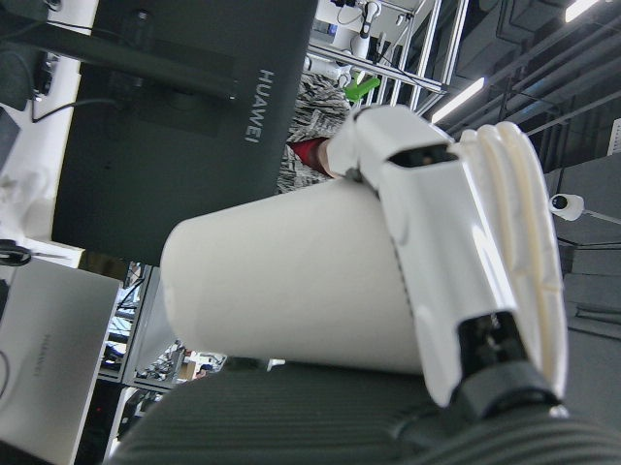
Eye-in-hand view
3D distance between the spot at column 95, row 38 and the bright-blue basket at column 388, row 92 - not in the image
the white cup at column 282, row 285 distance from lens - 5 inches
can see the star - no
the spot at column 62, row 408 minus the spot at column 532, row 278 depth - 25 inches
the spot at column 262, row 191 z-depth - 26 inches
